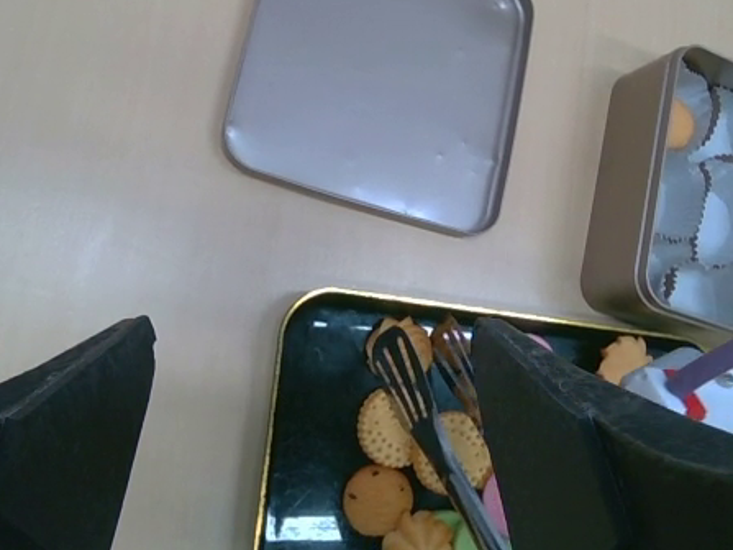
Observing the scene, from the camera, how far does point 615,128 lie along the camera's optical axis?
462 millimetres

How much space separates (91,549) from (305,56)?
34.3 centimetres

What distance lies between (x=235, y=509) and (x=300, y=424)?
0.059 meters

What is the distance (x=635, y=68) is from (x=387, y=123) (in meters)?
0.212

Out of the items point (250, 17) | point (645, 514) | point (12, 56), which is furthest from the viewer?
point (250, 17)

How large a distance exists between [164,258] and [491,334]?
0.266 metres

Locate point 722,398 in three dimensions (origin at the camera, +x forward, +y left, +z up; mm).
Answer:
(212, -115, -40)

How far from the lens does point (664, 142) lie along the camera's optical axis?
16.47 inches

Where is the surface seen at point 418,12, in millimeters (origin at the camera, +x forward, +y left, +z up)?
(429, -35, 176)

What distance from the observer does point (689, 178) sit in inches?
18.23

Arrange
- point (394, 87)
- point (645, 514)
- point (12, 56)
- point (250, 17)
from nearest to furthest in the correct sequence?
1. point (645, 514)
2. point (12, 56)
3. point (250, 17)
4. point (394, 87)

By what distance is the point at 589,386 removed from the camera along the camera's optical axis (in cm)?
10.0

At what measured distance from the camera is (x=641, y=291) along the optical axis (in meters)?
0.407

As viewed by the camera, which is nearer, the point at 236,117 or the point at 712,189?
the point at 236,117

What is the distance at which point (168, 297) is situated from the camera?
35.8cm

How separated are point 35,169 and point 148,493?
0.612 feet

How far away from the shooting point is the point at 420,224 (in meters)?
0.411

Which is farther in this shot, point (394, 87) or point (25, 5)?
point (394, 87)

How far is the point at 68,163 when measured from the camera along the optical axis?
1.133ft

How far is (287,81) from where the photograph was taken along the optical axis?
392 mm

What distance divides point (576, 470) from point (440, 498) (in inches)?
13.08

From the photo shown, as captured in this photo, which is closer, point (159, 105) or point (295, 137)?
point (159, 105)

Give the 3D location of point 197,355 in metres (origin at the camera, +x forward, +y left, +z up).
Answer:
(0.361, 0.096, -0.045)
